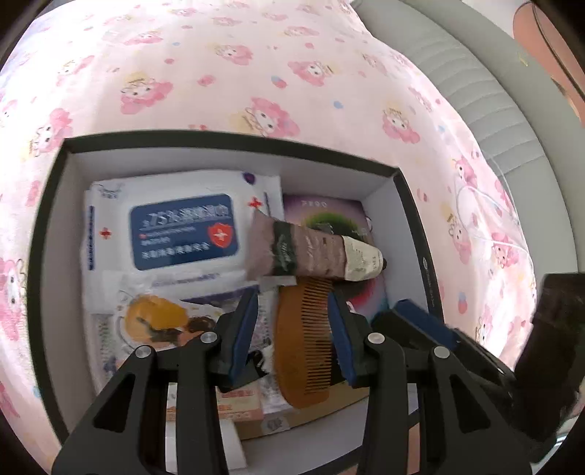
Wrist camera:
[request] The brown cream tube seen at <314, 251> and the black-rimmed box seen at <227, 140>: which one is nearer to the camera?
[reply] black-rimmed box
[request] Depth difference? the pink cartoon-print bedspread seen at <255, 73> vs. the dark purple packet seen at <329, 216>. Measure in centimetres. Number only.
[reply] 6.5
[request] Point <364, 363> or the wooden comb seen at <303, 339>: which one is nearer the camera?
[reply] point <364, 363>
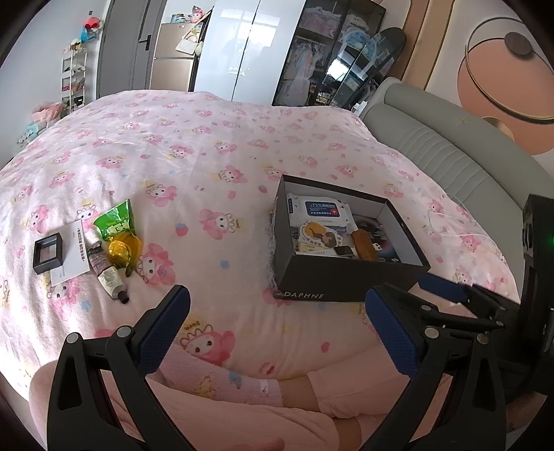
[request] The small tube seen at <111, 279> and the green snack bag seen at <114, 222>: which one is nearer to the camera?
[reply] small tube
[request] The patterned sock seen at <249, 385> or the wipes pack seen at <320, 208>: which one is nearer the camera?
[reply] patterned sock
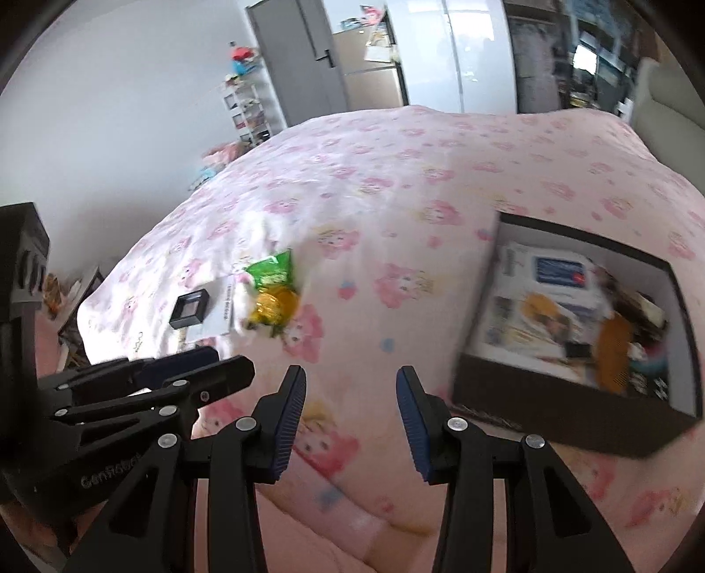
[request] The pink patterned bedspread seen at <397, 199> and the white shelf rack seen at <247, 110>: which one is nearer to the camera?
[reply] pink patterned bedspread
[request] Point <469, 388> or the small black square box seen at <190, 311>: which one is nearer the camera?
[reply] point <469, 388>
